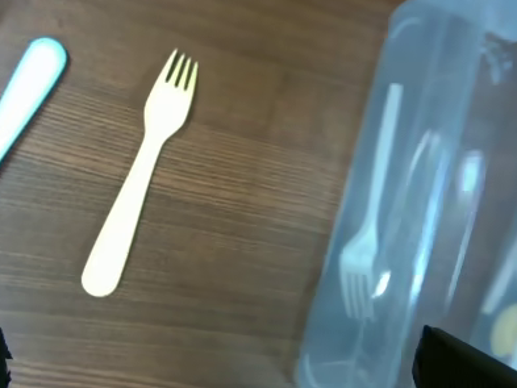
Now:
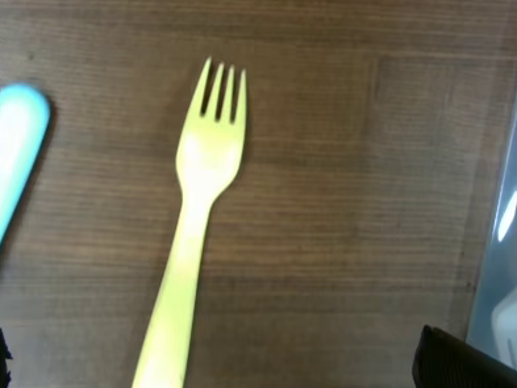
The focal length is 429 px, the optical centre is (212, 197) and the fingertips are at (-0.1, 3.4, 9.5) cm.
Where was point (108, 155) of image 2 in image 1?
[99, 97]
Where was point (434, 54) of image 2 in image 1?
[319, 77]
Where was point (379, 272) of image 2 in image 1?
[269, 213]
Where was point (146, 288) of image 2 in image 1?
[109, 194]
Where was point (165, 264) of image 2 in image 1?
[125, 178]
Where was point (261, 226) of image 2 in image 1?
[193, 165]
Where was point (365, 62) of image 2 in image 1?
[275, 73]
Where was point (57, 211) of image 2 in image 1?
[57, 127]
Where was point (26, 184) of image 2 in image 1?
[41, 104]
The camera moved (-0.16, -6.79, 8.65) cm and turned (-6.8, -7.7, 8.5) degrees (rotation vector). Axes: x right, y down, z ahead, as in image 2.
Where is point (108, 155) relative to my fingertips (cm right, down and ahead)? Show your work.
In image 1: (99, 97)
Lens distortion: small
Without the rotation = (99, 97) rotated by (6.8, 7.7, -8.5) degrees = (139, 59)
Shift in y = 59 - 155 = -96 px
Pixels from centre = 59 - 197 = -138 px
Depth = (focal length * move down - pixels from centre * move ahead) / shift = (429 * (-6.79) - (-138) * 8.65) / (-96) = (-2912.91 - (-1193.7)) / (-96) = -1719.21 / (-96) = 17.9 cm
Right of the camera = (x - centre x) * depth / focal length = (108 - 212) * 17.9 / 429 = -4.3 cm
Down from the camera = (y - centre y) * depth / focal length = (155 - 197) * 17.9 / 429 = -1.8 cm
Offset = (right, down, depth) - fingertips = (-4.3, -1.8, 17.9) - (-0.1, 3.4, 9.5) = (-4.2, -5.2, 8.4) cm
Would the fingertips close on that exact spot? no
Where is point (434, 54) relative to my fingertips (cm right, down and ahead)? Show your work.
In image 1: (319, 77)
Lens distortion: small
Without the rotation = (319, 77) rotated by (6.8, 7.7, -8.5) degrees = (364, -7)
Shift in x = 364 - 434 = -70 px
Pixels from centre = 364 - 212 = 152 px
Depth = (focal length * move right - pixels from centre * move ahead) / shift = (429 * (-0.16) - 152 * 8.65) / (-70) = (-68.64 - 1314.8) / (-70) = -1383.44 / (-70) = 19.8 cm
Right of the camera = (x - centre x) * depth / focal length = (434 - 212) * 19.8 / 429 = 10.2 cm
Down from the camera = (y - centre y) * depth / focal length = (54 - 197) * 19.8 / 429 = -6.6 cm
Offset = (right, down, depth) - fingertips = (10.2, -6.6, 19.8) - (-0.1, 3.4, 9.5) = (10.3, -10.0, 10.3) cm
Would the fingertips close on that exact spot? no
